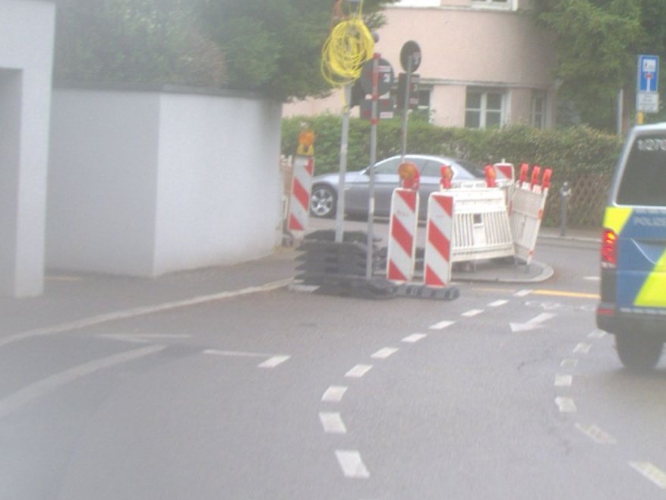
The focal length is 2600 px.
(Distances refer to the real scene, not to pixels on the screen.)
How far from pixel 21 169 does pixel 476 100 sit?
3232 cm

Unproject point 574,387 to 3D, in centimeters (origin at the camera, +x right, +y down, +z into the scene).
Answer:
(173, 97, 1869)

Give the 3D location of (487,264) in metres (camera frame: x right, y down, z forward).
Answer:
(1.96, 0.17, 33.01)

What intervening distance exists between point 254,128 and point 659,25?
77.9ft

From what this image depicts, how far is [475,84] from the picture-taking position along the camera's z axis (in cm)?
5549

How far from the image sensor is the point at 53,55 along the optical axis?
23.9m

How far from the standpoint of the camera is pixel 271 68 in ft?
101

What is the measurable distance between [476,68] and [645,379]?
36.5 meters

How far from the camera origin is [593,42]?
55122mm

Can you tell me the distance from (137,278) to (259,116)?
14.6 ft

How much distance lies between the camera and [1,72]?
23.8 meters

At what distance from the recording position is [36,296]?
23.9 metres

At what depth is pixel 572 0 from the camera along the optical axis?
5473 centimetres

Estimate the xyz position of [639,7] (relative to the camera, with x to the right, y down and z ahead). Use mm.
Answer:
(6265, -4913, 53182)

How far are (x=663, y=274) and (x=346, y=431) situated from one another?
5246mm

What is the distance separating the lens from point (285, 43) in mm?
31017

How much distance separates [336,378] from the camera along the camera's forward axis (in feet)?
58.7

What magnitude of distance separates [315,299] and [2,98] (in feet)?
15.2
